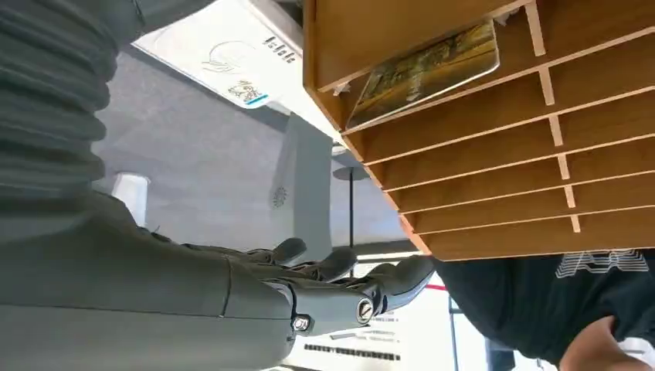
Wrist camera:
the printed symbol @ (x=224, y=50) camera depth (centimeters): 20.0
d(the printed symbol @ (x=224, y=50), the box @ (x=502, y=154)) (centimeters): 17.0
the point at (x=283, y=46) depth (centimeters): 19.7
